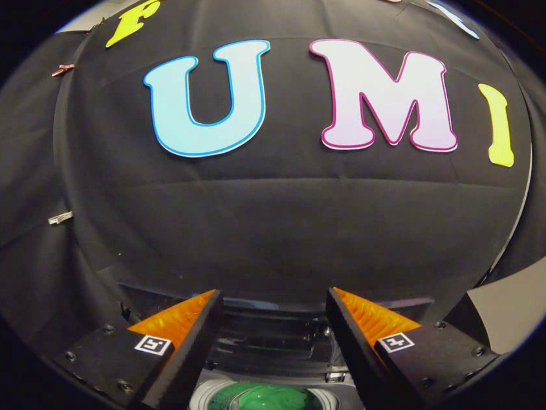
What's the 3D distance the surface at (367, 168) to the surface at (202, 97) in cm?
40.5
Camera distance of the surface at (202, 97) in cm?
39.6
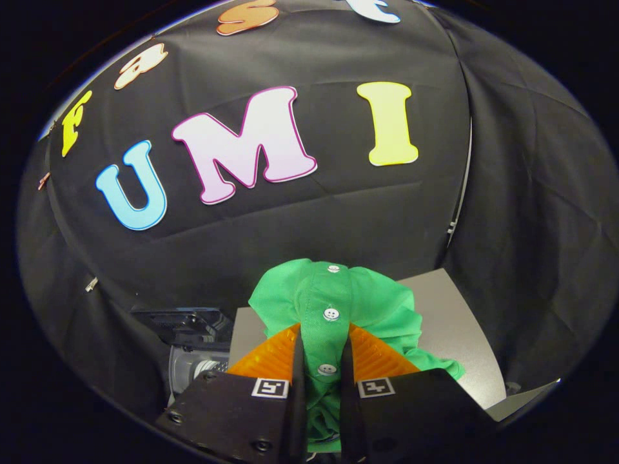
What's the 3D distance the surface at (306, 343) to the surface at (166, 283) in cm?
91.0
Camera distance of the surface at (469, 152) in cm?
52.3
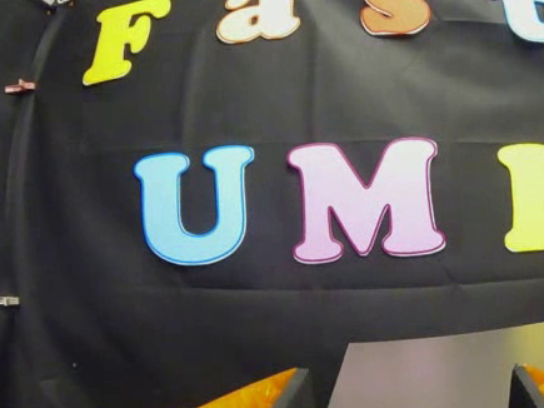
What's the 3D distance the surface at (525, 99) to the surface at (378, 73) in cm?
39.3
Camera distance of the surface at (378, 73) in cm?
96.7
